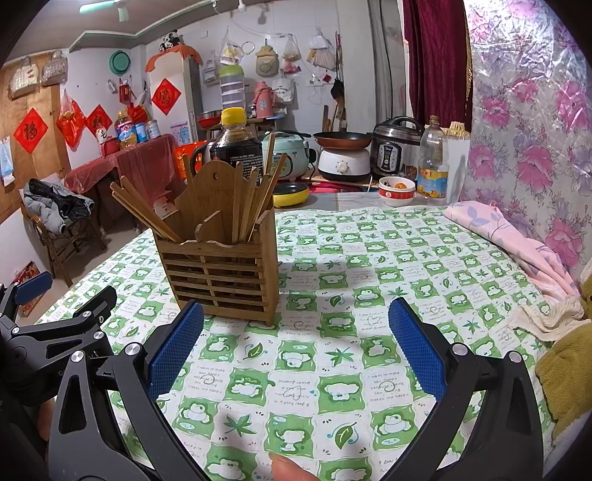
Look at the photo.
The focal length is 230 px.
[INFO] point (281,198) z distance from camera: 0.687m
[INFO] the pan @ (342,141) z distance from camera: 0.811m
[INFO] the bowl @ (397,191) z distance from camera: 0.614m
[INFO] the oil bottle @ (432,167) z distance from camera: 0.611m
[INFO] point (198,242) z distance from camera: 0.239m
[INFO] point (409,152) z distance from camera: 0.795m
